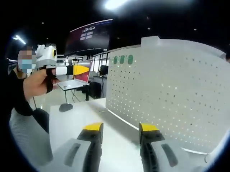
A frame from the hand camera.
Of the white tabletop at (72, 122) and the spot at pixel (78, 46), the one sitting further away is the spot at pixel (78, 46).
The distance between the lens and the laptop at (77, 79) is 79.0 centimetres.
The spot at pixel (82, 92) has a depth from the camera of 300.7 centimetres.
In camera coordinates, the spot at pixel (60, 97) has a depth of 215.0 centimetres.
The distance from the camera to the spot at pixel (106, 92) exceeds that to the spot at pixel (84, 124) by 16.5 centimetres.
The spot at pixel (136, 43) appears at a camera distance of 316.4 centimetres.
